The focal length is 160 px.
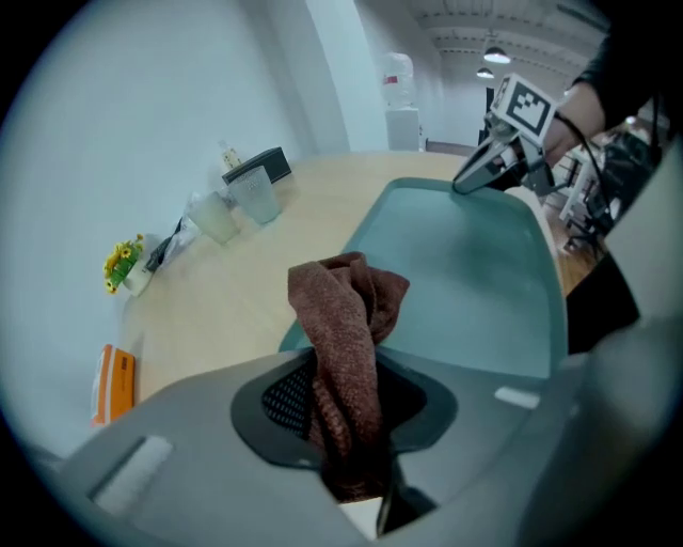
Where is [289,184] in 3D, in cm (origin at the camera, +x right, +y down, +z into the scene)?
(-15.1, -24.8, 42.3)

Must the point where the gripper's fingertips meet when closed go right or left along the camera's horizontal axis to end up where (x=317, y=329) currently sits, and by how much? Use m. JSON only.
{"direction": "left", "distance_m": 0.024}

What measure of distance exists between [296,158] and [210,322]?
971 millimetres

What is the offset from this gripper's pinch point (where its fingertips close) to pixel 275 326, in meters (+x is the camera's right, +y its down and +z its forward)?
(-0.077, 0.006, 0.046)

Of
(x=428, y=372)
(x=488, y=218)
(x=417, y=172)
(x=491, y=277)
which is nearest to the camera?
(x=428, y=372)

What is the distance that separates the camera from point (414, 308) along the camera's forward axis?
13.4 centimetres

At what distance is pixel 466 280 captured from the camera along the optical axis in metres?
0.135

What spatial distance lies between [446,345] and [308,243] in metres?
0.203

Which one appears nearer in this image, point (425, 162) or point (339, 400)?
point (339, 400)

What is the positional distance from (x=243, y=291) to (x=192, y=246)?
13.99 inches

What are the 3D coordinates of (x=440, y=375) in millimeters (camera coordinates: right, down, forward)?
(47, 51, 62)

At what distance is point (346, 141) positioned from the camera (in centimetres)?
78.5

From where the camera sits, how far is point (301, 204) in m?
0.313

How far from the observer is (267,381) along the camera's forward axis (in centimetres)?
6.1

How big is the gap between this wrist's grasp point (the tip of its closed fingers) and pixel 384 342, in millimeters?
31

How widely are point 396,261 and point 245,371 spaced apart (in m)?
0.162

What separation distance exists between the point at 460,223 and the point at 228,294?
335 mm

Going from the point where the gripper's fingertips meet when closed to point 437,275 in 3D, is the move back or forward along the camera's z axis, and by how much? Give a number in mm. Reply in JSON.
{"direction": "forward", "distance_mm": 38}

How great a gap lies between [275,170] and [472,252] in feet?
1.892

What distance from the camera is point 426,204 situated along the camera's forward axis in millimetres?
219

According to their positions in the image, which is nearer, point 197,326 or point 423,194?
point 197,326

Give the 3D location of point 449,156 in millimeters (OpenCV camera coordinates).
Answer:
(287, -301, 327)

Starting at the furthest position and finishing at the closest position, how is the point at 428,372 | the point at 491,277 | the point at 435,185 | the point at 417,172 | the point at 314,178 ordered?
the point at 314,178, the point at 417,172, the point at 435,185, the point at 491,277, the point at 428,372

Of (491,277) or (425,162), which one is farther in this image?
(425,162)

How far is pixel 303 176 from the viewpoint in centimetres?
43.4

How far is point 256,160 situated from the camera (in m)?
0.416

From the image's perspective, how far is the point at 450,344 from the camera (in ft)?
0.353
